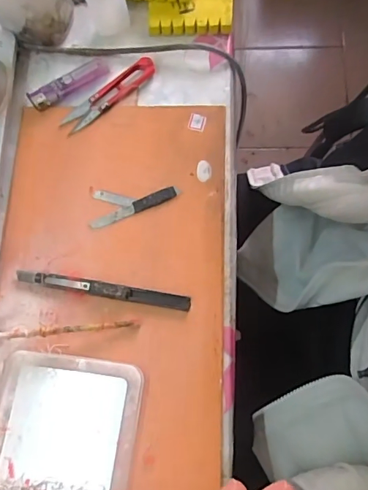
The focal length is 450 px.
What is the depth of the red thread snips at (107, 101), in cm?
41.6
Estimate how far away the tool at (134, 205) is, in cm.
38.9
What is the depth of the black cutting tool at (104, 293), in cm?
36.3
